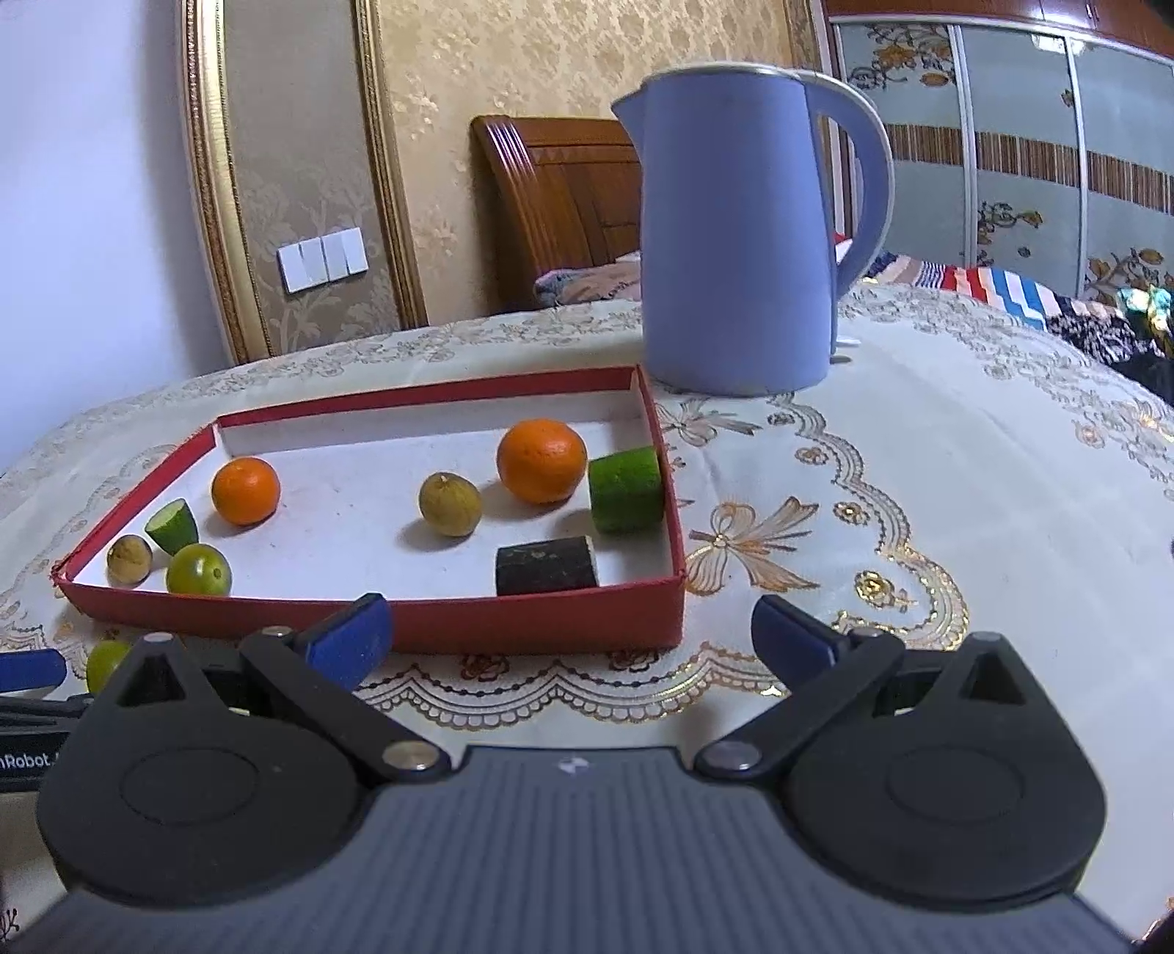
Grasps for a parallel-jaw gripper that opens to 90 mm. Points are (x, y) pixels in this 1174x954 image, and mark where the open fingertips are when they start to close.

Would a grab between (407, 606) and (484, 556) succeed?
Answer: No

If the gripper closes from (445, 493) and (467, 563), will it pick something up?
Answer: Yes

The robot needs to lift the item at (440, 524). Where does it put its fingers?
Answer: [[418, 522], [488, 534]]

